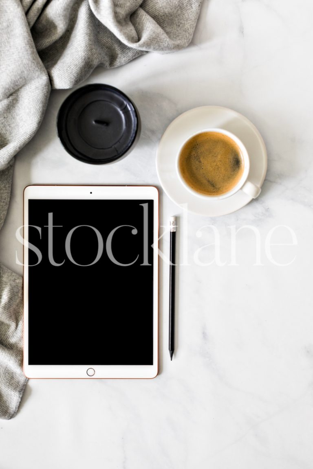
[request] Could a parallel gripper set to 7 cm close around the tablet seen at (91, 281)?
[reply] No.
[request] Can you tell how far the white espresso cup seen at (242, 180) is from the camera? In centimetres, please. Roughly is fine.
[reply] 76 cm.
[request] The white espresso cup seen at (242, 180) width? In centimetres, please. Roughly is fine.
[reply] 8 cm.
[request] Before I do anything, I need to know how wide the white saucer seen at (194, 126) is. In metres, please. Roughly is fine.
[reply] 0.14 m.
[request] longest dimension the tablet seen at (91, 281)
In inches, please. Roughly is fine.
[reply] 10 in.
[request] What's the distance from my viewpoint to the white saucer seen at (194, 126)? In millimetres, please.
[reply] 788 mm.
